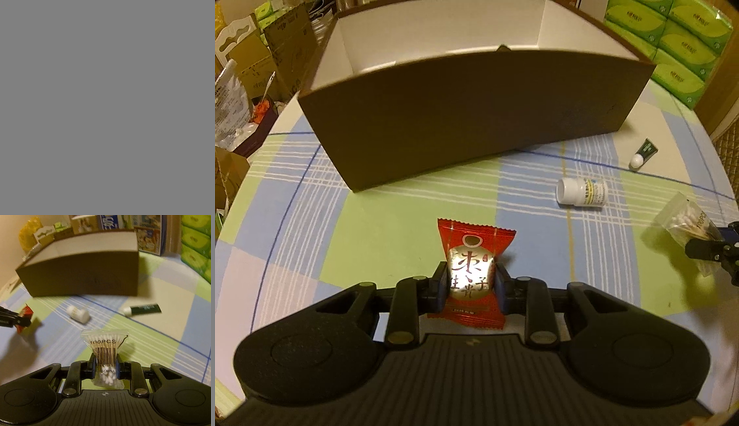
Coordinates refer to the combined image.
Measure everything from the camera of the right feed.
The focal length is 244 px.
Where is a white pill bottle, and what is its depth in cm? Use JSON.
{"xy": [581, 192], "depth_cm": 20.4}
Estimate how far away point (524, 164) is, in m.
0.246
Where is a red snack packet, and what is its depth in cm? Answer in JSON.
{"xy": [473, 248], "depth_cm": 14.3}
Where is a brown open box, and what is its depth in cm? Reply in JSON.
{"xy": [471, 118], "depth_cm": 18.9}
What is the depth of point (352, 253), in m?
0.191
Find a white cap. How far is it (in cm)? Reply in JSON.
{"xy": [636, 161], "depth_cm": 23.9}
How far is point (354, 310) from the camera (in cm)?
6.9
